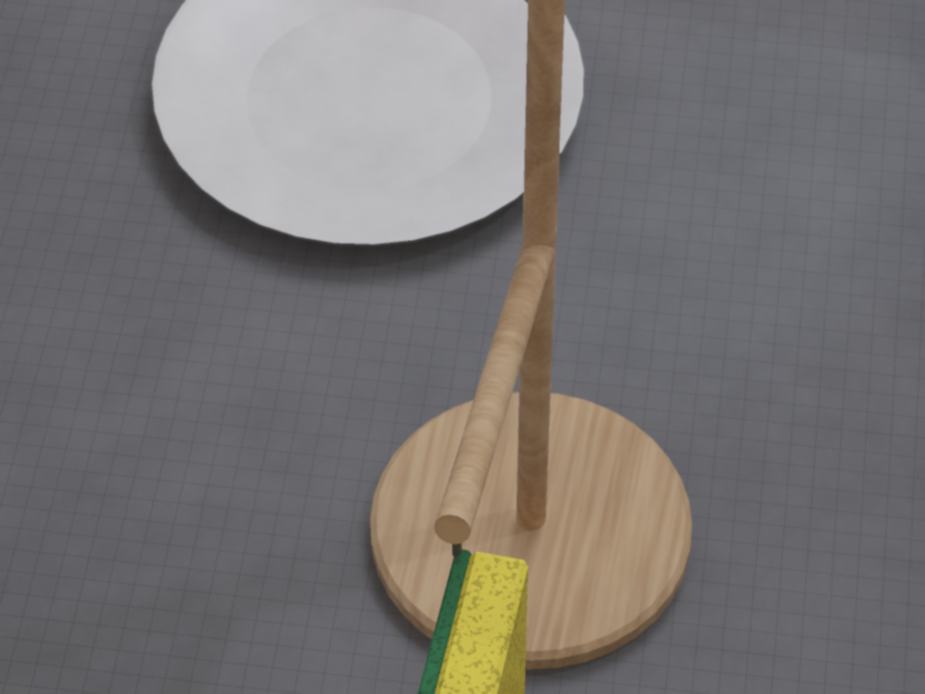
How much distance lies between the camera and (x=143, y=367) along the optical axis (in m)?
1.447

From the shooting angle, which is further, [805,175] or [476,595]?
[805,175]

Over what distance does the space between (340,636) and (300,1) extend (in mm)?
396

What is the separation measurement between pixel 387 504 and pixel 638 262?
20.0cm

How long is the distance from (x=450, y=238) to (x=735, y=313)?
15.1cm

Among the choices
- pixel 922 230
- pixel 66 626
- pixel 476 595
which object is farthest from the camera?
pixel 922 230

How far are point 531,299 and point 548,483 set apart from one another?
0.231 m

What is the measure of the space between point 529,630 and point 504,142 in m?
0.299

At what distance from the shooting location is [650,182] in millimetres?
1518

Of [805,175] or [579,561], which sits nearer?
[579,561]

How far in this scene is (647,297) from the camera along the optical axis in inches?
57.98

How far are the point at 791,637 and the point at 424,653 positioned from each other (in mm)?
169

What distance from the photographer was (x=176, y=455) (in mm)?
1415

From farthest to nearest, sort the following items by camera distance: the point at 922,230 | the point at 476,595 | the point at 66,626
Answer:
1. the point at 922,230
2. the point at 66,626
3. the point at 476,595

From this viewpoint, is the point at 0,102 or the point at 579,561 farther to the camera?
the point at 0,102

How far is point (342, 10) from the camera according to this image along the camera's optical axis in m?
1.587

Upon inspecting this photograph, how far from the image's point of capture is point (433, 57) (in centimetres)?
156.6

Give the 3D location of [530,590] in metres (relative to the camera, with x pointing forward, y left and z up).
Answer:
(1.352, -0.031, -0.112)

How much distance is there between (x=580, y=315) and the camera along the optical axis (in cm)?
146.6

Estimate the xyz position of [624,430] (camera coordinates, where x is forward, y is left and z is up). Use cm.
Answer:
(140.6, -7.8, -4.0)

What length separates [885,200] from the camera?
1.511m

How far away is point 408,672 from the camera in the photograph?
1.342 m

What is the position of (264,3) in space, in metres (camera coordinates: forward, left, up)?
(1.580, 0.107, 0.185)
